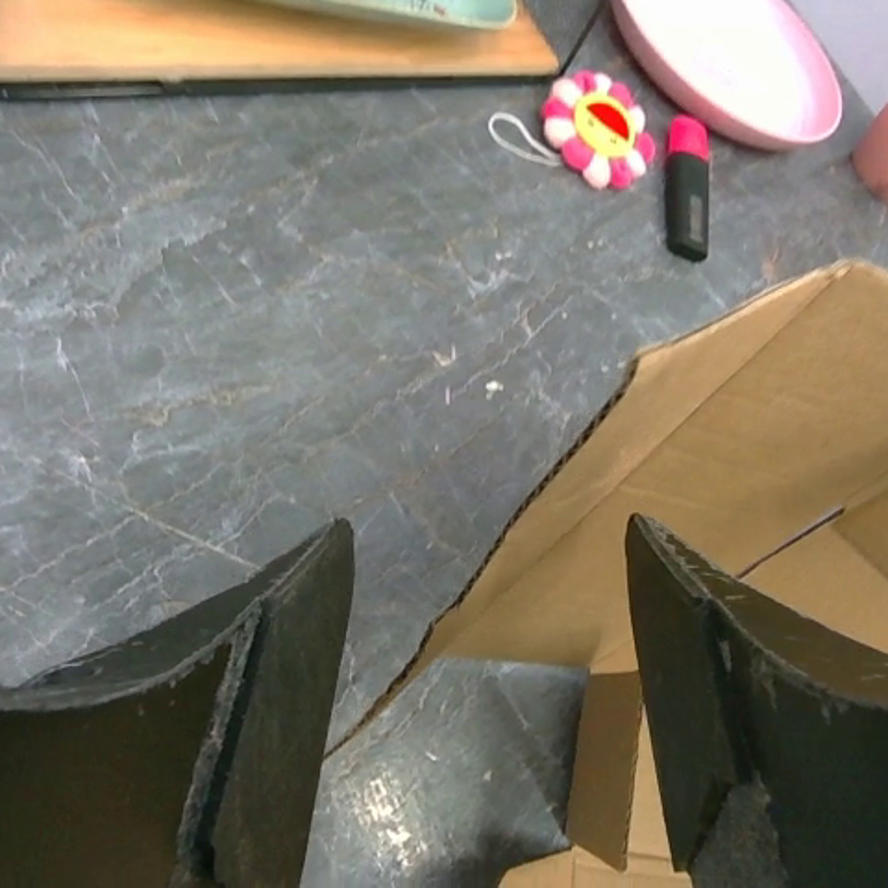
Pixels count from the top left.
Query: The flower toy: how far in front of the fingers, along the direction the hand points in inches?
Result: Something like 12.3 inches.
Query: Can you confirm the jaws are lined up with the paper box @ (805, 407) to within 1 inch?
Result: no
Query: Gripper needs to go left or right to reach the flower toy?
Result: Right, I think.
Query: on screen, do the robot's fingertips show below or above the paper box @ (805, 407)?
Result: The robot's fingertips appear below the paper box @ (805, 407) in the image.
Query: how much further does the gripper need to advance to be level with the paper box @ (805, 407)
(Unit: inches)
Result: Approx. 0.8 inches.
